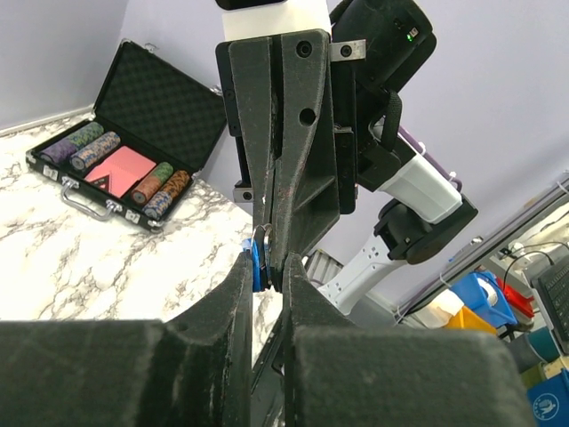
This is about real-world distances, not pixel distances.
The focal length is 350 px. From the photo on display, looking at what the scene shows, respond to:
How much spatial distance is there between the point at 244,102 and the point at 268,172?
0.129 ft

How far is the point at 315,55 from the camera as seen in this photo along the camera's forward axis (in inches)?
6.47

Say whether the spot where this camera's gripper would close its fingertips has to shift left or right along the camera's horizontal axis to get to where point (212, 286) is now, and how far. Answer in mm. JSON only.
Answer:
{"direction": "left", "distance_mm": 154}

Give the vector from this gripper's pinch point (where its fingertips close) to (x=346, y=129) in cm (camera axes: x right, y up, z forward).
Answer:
(4.0, 6.8, 4.6)

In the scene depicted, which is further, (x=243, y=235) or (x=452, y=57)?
(x=243, y=235)

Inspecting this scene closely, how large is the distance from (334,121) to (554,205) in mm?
736

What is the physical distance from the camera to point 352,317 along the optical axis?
899 millimetres

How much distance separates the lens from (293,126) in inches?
6.47

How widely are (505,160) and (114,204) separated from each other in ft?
2.724

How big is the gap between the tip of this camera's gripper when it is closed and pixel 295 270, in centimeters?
3.1

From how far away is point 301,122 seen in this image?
0.546 ft

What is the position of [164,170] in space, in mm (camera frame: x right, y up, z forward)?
(-301, 116, 852)

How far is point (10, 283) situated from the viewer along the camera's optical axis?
0.553m

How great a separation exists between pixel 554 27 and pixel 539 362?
8.130ft

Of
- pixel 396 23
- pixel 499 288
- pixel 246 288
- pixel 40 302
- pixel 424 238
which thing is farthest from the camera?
pixel 499 288

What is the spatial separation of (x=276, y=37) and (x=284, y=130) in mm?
52

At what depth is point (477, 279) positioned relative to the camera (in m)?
1.117

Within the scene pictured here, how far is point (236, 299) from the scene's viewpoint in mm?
94

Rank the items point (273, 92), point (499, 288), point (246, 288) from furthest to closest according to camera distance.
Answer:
point (499, 288) → point (273, 92) → point (246, 288)

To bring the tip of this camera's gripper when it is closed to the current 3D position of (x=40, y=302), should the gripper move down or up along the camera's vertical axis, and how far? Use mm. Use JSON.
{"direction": "down", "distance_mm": 119}

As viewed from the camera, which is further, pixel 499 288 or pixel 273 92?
pixel 499 288

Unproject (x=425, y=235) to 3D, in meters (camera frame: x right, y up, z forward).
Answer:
(0.201, -0.025, 0.503)

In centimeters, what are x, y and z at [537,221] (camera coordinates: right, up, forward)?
(54.2, -0.7, 74.4)

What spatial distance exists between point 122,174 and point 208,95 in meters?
0.280

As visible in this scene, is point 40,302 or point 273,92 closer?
point 273,92

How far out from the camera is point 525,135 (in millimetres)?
700

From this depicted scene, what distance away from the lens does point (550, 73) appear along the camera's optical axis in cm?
63.9
